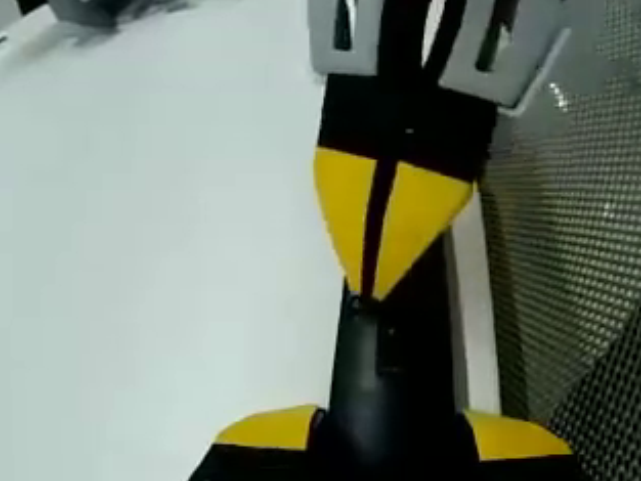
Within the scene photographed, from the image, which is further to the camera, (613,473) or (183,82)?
(183,82)

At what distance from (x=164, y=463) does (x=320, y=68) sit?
13.5 centimetres

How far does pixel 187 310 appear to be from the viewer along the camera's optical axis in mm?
171

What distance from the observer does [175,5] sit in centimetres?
55.6

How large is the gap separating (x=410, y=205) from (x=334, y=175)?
0.024m

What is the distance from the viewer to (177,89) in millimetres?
325

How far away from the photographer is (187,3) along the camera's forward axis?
1.815 feet

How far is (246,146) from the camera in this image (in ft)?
0.824

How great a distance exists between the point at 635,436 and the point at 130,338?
20.0cm

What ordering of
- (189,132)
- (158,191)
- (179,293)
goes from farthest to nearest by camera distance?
1. (189,132)
2. (158,191)
3. (179,293)

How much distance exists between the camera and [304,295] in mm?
170

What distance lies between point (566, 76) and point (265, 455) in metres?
0.229

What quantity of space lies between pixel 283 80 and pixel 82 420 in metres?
0.262

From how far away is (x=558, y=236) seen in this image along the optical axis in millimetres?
186

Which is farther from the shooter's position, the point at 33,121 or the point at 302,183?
the point at 33,121

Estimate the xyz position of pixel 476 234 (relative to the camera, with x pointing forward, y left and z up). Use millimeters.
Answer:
(180, -67, 2)

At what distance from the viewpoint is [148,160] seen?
0.253 metres

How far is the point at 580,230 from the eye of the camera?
175 mm

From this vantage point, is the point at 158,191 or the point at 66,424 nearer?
the point at 66,424

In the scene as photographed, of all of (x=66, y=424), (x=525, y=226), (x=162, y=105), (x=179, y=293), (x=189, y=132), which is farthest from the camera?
(x=162, y=105)

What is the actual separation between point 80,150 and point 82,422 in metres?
0.208

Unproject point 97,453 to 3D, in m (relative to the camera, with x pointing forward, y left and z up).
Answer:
(0.129, 0.084, -0.077)

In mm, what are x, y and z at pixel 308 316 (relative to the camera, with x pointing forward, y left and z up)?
(164, 5, -29)
